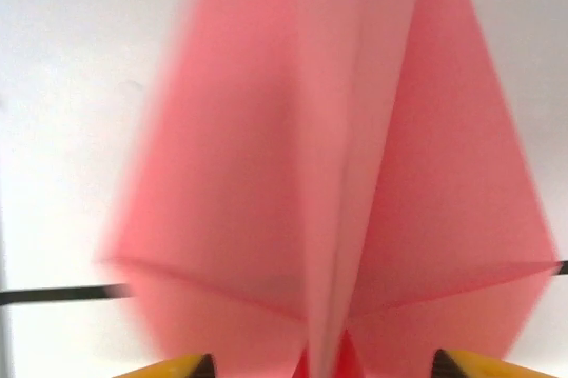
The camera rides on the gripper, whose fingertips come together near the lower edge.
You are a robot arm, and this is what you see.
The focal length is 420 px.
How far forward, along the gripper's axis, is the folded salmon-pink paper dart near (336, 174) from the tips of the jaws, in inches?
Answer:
1.8
